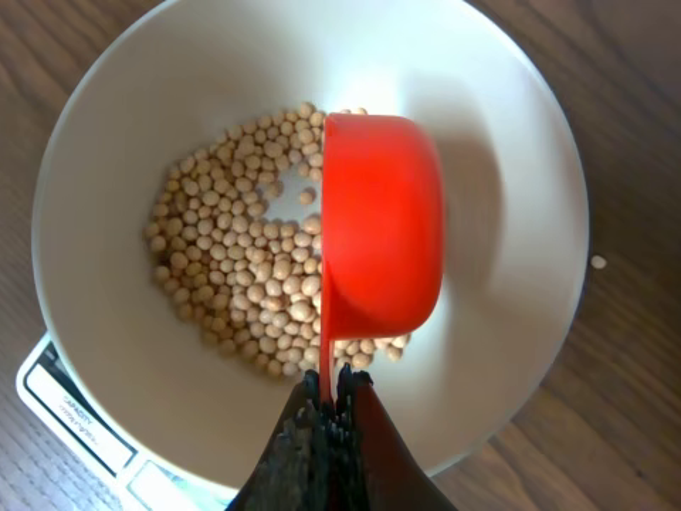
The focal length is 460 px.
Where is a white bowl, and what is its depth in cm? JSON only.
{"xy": [217, 61], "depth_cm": 17.4}
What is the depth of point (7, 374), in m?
0.240
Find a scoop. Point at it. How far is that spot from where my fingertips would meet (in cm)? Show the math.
Where the fingertips would meet: at (318, 422), depth ≈ 9.5 cm
Scoop: at (382, 206), depth ≈ 9.7 cm
Ahead = object depth − fingertip depth = 9.7 − 9.5 = 0.2 cm
Right of the fingertips ≈ 1.3 cm
Down from the fingertips ≈ -4.5 cm
Straight-line distance = √(ahead² + right² + down²) = √(0.2² + 1.3² + (-4.5)²) = 4.7 cm
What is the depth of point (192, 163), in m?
0.195
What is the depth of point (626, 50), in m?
0.247
